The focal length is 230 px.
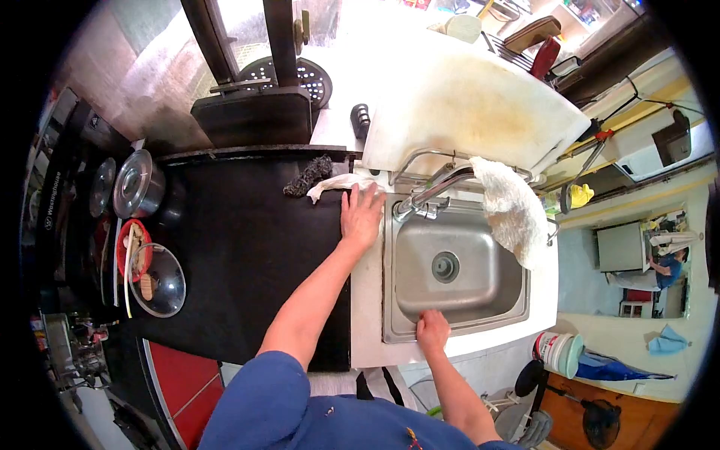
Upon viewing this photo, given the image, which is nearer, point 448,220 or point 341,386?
point 341,386

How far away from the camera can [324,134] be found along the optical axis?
56.9cm

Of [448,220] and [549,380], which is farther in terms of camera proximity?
[549,380]

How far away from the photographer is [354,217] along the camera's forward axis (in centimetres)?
50.5

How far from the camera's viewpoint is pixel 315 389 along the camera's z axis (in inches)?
17.21

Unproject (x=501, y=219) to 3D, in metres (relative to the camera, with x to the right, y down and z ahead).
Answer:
(0.194, -0.024, 0.308)

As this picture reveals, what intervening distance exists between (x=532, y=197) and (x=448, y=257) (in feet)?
1.830

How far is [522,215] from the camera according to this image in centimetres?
26.2

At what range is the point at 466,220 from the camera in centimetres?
78.5

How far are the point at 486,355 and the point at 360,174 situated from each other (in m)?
1.542

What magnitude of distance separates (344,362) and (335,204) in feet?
1.401

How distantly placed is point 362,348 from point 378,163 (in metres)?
0.439

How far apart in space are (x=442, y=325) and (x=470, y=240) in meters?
0.377

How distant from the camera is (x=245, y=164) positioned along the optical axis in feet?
1.771

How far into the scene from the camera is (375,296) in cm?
54.4

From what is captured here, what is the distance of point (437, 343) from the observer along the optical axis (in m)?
0.499

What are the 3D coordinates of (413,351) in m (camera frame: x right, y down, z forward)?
(0.105, 0.305, 0.544)

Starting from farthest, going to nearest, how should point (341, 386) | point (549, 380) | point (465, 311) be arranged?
point (549, 380)
point (465, 311)
point (341, 386)

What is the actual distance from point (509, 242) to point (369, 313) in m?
0.361

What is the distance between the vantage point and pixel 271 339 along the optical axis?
0.953 feet

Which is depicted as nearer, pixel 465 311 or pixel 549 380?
pixel 465 311

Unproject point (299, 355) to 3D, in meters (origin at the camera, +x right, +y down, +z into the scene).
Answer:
(-0.100, 0.165, 0.275)

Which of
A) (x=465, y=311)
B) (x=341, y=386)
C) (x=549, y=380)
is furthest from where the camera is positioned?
(x=549, y=380)
